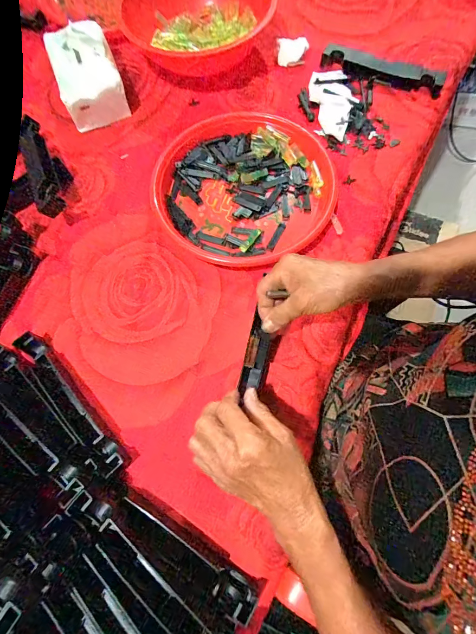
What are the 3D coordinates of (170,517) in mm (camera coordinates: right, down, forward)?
(-70, 208, 333)

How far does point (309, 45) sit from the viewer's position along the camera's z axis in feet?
1.811

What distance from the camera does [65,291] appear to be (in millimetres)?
427

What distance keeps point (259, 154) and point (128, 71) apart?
299 millimetres

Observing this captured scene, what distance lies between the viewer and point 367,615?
0.246 meters

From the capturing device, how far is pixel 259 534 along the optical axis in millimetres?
324

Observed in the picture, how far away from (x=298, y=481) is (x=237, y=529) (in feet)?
0.386

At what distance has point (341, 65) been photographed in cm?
53.6

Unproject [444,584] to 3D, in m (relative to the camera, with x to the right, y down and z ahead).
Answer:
(0.108, 0.141, 0.168)

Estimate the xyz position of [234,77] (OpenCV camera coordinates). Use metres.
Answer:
(-0.006, -0.408, 0.546)

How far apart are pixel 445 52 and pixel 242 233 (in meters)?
0.496

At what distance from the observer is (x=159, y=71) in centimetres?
55.0

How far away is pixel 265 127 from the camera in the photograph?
48.9 cm

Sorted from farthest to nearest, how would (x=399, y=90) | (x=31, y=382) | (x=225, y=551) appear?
(x=399, y=90), (x=31, y=382), (x=225, y=551)

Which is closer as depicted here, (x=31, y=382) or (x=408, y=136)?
(x=31, y=382)

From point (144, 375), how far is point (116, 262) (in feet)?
0.545

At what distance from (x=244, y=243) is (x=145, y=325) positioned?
0.562 feet

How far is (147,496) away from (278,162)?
467 mm

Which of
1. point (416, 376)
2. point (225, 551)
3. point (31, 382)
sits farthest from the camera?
point (31, 382)

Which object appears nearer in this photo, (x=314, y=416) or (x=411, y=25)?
(x=314, y=416)

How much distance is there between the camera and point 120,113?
0.522 m

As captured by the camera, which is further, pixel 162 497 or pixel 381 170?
pixel 381 170

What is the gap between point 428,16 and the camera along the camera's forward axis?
0.604m
